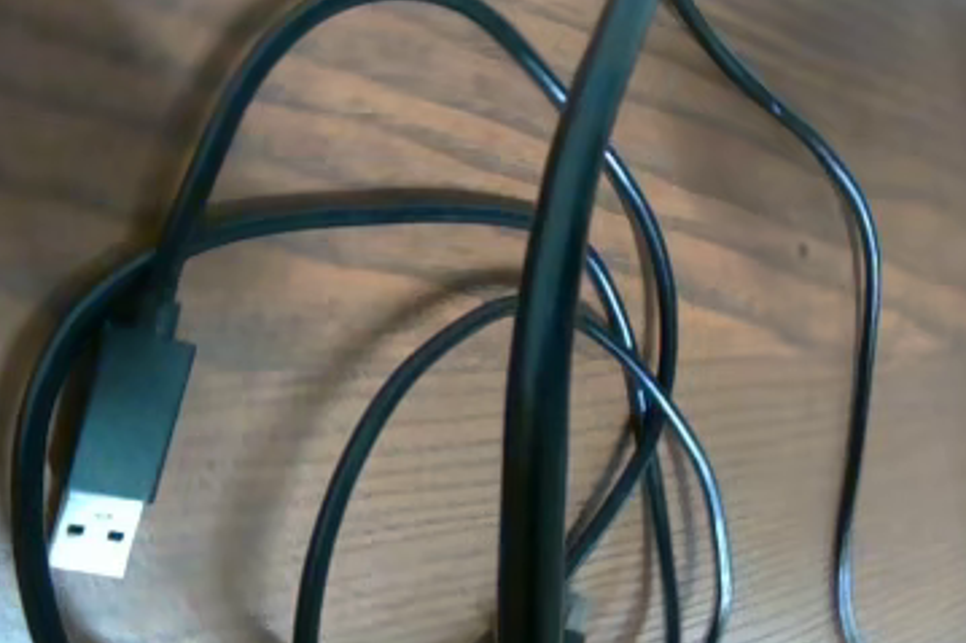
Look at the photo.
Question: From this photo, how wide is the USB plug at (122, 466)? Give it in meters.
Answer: 0.014 meters

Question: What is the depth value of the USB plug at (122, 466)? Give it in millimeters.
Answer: 140 millimeters

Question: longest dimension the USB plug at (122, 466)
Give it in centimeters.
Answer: 4.9 centimeters

